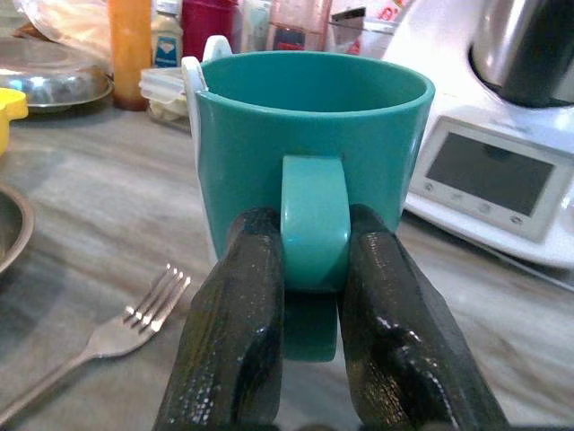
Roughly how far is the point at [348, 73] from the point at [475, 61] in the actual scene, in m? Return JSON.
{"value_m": 0.299}
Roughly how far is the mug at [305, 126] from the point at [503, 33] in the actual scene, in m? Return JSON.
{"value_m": 0.374}
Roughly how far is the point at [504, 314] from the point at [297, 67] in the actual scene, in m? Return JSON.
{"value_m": 0.232}
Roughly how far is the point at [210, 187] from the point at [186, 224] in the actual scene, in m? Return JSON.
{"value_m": 0.181}
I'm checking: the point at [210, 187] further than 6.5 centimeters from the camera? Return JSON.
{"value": true}
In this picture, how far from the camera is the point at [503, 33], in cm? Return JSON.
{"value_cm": 35.5}
